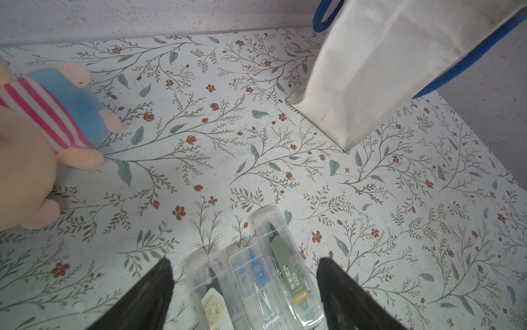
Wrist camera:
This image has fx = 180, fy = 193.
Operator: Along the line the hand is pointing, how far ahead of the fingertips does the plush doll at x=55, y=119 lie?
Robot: It's 0.125m.
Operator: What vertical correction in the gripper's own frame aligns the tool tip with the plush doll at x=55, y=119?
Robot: It's 0.040m up in the gripper's frame.
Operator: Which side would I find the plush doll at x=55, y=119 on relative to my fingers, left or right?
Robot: left
